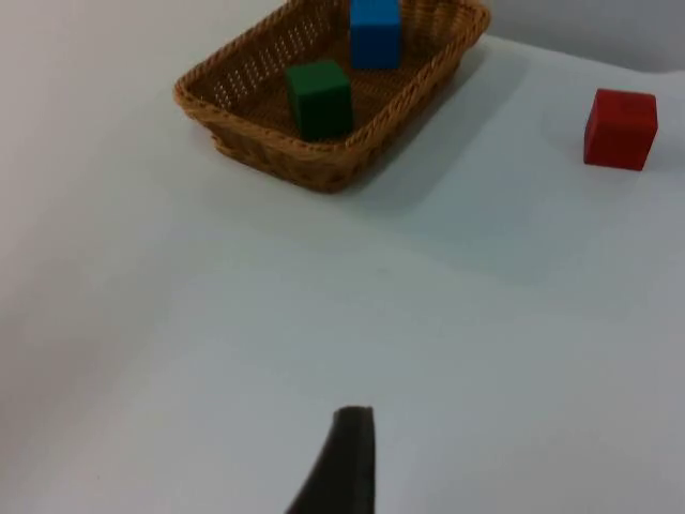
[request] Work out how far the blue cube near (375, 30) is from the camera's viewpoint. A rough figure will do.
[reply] 651 millimeters.
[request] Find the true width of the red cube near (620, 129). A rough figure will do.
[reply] 60 millimeters.
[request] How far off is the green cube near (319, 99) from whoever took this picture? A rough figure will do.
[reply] 578 millimeters.
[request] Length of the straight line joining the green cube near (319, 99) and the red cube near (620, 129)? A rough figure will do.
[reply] 257 millimeters.
